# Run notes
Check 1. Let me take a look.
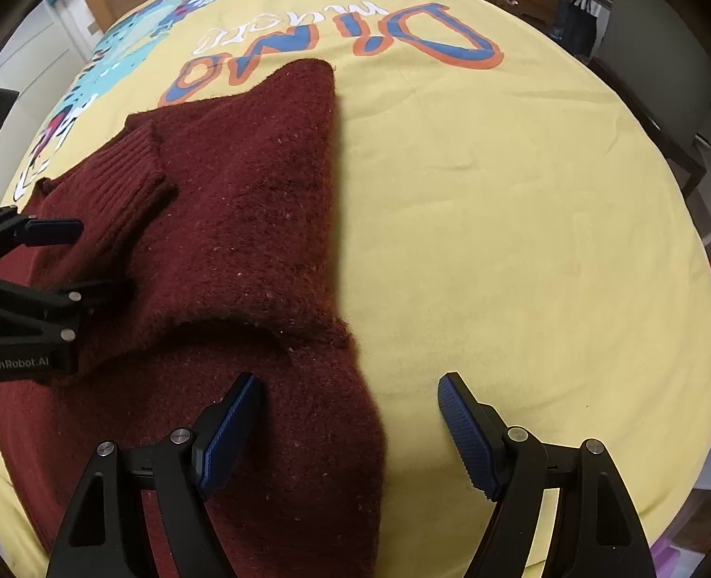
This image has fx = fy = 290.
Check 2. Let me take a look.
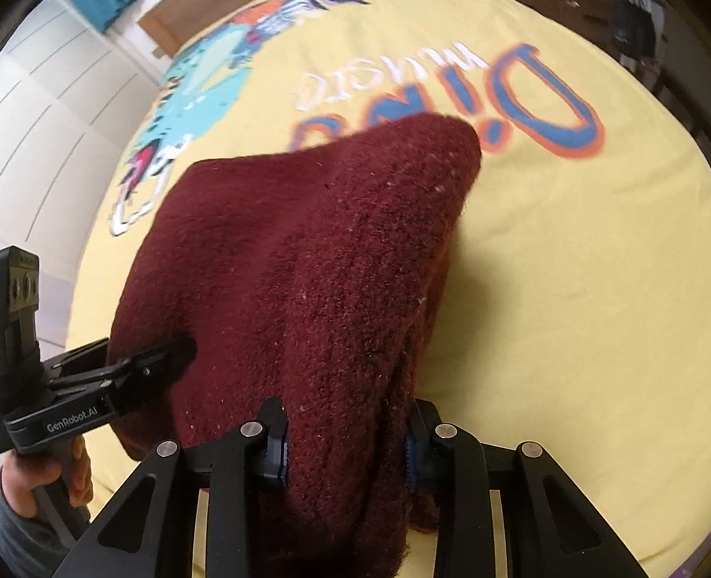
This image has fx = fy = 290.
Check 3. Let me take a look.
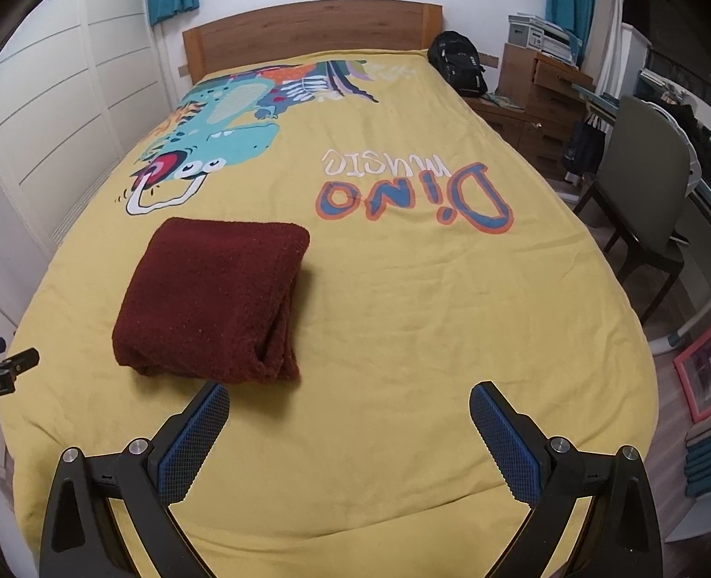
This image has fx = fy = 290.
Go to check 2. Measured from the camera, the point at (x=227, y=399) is 11 centimetres away.
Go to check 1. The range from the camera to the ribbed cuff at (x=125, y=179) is 13 centimetres.
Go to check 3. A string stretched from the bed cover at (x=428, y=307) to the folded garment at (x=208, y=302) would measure 27 centimetres.
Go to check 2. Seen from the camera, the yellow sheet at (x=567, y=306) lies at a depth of 16 centimetres.
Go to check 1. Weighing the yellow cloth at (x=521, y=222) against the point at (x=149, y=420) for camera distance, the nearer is the point at (x=149, y=420).
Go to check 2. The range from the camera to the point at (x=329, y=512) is 6 centimetres.
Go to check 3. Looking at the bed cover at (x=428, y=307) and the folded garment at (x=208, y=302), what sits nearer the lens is the folded garment.
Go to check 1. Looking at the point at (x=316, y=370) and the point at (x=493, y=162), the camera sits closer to the point at (x=316, y=370).
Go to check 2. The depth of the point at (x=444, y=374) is 18 centimetres.
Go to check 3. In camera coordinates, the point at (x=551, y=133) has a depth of 134 centimetres.
